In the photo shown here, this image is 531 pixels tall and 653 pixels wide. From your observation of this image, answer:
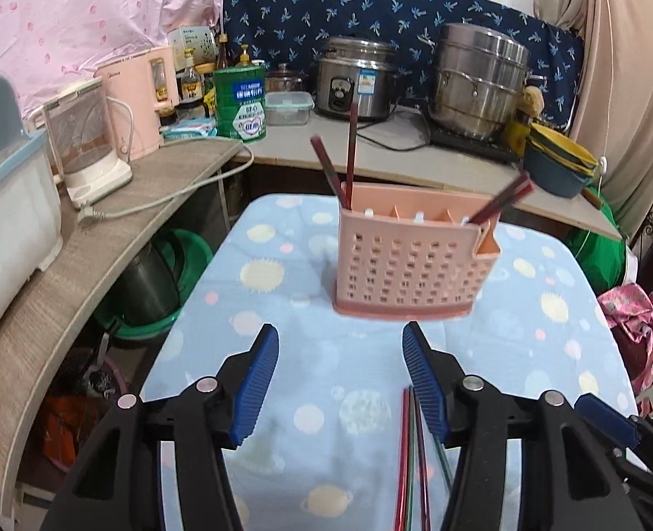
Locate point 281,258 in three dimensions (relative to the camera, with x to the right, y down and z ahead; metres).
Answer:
(-0.065, -0.010, 0.419)

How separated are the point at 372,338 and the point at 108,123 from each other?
63.3 centimetres

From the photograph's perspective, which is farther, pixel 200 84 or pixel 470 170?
pixel 200 84

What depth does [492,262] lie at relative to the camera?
11.37 inches

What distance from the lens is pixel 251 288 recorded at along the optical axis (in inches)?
14.80

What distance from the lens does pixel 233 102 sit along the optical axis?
54.8 cm

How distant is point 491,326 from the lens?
1.084ft

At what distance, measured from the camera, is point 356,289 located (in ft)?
1.056

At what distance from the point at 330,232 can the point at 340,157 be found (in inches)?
8.82

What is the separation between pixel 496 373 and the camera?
0.281 metres

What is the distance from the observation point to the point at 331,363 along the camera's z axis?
0.303 metres

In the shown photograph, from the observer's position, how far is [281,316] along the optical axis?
34.6 centimetres

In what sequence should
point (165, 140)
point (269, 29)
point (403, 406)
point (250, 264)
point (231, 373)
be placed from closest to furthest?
point (231, 373) < point (403, 406) < point (250, 264) < point (165, 140) < point (269, 29)

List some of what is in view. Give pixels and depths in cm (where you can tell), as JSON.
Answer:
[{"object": "blue dotted cloth", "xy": [292, 370], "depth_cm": 29.5}, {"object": "green tin", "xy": [240, 103], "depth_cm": 55.4}, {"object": "rice cooker", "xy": [357, 75], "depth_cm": 67.3}, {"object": "pink perforated utensil basket", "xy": [409, 272], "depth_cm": 29.2}, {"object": "blender", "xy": [86, 136]}, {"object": "steel steamer", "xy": [479, 75], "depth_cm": 52.9}]

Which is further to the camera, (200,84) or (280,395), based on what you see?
(200,84)

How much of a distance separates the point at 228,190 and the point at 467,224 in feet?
2.160

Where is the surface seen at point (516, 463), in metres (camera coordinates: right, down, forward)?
(0.197, 0.214, 0.200)

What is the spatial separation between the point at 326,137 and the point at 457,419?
72.4 cm
